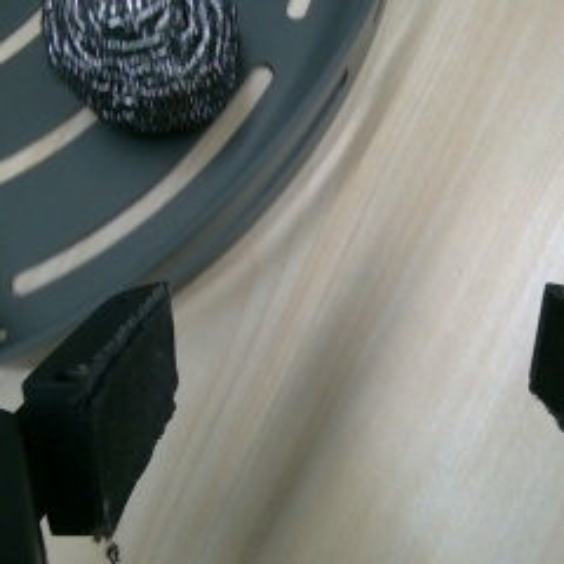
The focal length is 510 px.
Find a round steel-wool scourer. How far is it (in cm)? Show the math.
Position in the image: (142, 52)
Opposite edges: (55, 66), (236, 66)
Size in the image = 236 - 55 = 181 px
True size ≈ 5.4 cm
Depth = focal length * true size / size in the image = 510 * 5.4 / 181 = 15.2 cm
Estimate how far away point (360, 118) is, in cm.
18.2
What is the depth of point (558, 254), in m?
0.176
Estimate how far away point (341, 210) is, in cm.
17.8
